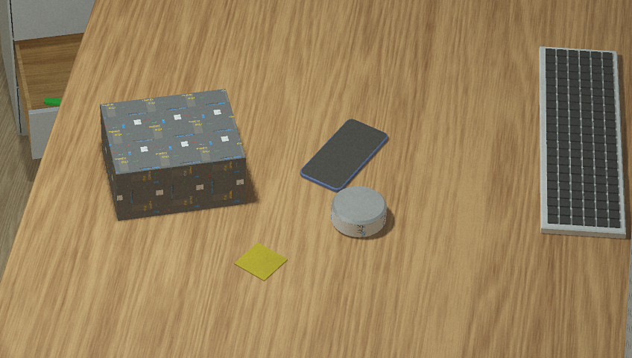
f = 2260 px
Prompt: depth of the can near (x=358, y=211)
I need it in feet. Roughly is fine. Just the number.
Response: 11

Prompt: Which is closer: pixel (x=44, y=81), the tile near (x=261, y=261)?
Response: tile near (x=261, y=261)

Prompt: So how far away from us is pixel (x=238, y=297) in this picture in feet? Roughly is fine. Just the number.
Response: 11

Prompt: Estimate the distance between the camera and the keyboard near (x=580, y=143). I need it in feet. Roughly is fine. Just the number.
Response: 12

Prompt: Guess how far the phone near (x=343, y=155) is from the lens. I need it in feet. Roughly is fine. Just the number.
Response: 12

Prompt: Work out how far pixel (x=223, y=107) is from the camera's viewpoint. I need it in feet. Roughly is fine. Just the number.
Response: 12

